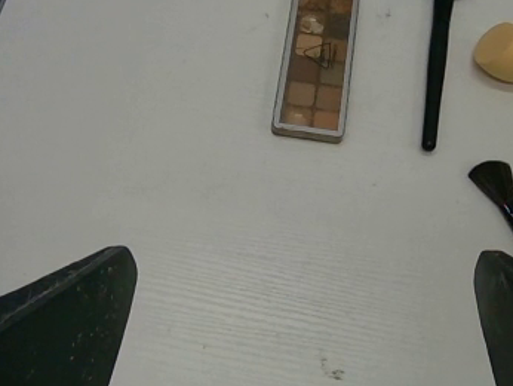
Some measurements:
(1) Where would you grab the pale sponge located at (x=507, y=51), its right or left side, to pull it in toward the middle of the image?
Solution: Left.
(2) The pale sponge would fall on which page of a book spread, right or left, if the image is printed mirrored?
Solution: Left.
